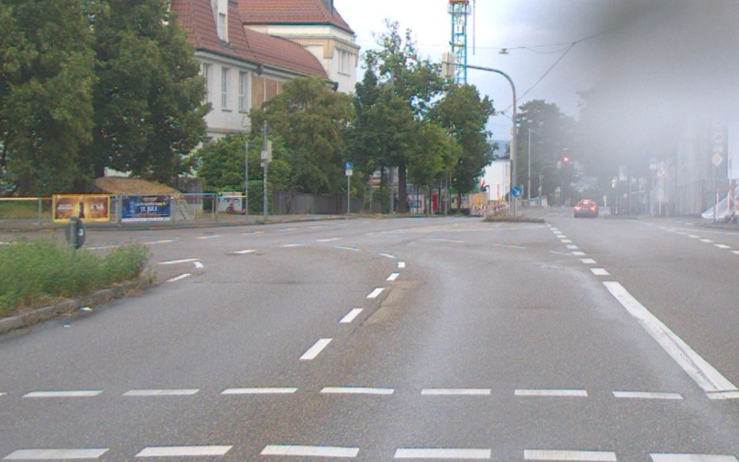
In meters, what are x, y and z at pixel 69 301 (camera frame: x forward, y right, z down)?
(16.26, -3.42, 0.76)

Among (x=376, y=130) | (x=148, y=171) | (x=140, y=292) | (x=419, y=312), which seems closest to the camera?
(x=419, y=312)

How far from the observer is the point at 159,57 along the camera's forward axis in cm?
5923

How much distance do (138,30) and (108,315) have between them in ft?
150

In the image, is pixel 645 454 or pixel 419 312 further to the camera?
pixel 419 312

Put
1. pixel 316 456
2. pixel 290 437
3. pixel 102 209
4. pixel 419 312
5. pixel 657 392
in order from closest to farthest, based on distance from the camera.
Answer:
pixel 316 456
pixel 290 437
pixel 657 392
pixel 419 312
pixel 102 209

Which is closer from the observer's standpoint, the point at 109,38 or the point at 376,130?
the point at 109,38

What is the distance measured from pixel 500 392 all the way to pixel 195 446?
106 inches

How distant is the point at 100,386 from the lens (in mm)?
10458

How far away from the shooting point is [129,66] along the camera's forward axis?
5852 centimetres

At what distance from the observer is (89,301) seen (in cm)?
1697

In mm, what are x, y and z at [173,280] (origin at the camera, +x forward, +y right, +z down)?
(21309, -2959, 703)

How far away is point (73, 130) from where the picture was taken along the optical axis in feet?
173

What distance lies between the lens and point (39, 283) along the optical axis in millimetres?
15970

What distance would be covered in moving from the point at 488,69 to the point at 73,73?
51.5 feet

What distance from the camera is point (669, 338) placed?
12.9 m

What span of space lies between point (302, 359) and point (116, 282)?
7.40 meters

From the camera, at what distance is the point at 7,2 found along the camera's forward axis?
173ft

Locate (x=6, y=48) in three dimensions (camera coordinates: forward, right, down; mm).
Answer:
(50836, -12993, -6309)

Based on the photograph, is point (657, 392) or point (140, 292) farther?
point (140, 292)

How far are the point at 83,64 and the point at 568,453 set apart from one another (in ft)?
150

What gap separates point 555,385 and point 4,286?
7225 mm

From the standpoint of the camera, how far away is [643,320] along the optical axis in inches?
579
